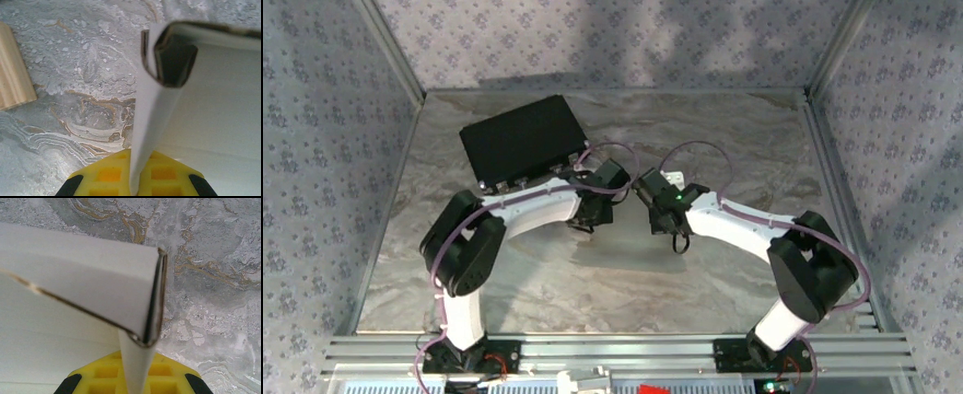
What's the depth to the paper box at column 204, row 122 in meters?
0.117 metres.

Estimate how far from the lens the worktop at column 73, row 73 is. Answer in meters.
0.124 metres.

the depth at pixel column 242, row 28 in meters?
0.120 metres.

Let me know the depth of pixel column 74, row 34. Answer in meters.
0.122 metres.

